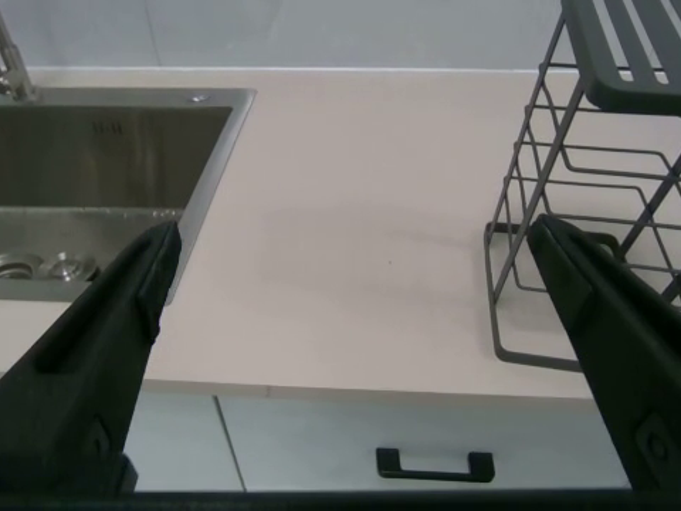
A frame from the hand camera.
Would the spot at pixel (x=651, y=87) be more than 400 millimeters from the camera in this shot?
No.
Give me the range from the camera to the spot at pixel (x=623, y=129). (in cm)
Approximately 60.6 centimeters.
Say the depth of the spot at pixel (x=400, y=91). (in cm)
Its depth is about 67.8 centimeters.
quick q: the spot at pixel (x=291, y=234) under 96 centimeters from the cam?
Yes.
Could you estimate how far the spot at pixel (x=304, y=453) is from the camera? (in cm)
Around 40.7 centimeters.
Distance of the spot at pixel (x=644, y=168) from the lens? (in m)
Estimated at 0.537 meters.
